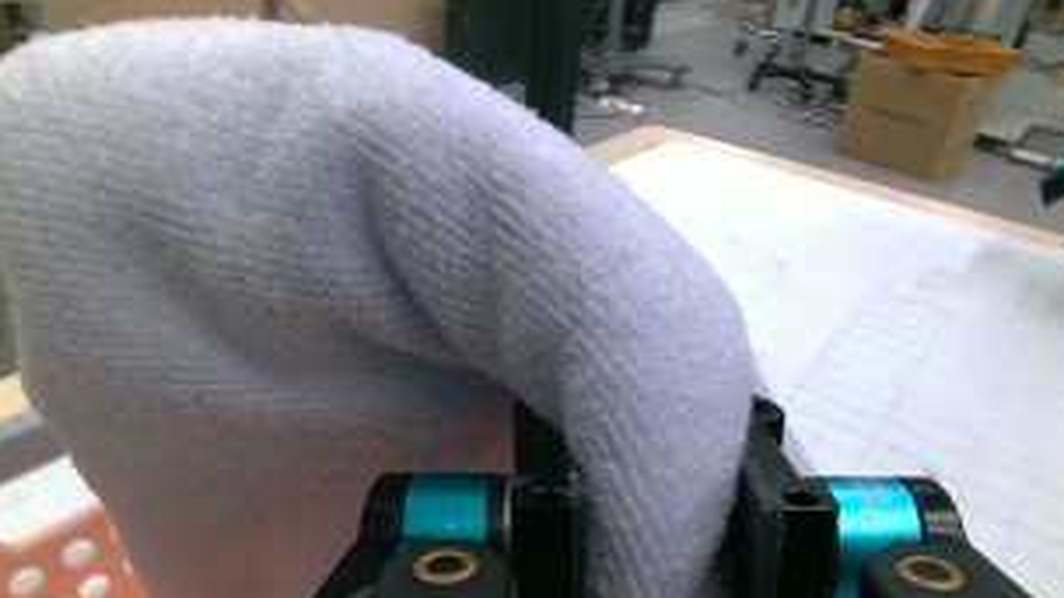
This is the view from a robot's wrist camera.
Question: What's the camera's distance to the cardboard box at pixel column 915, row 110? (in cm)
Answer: Looks like 268 centimeters.

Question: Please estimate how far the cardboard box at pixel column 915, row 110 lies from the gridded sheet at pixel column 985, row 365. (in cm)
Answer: Approximately 265 centimeters.

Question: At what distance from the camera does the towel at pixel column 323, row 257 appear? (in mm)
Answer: Roughly 84 millimeters.

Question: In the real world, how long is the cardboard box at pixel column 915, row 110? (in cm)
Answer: Best guess, 46 centimeters.

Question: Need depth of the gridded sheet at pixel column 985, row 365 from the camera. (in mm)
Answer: 455 millimeters, roughly.

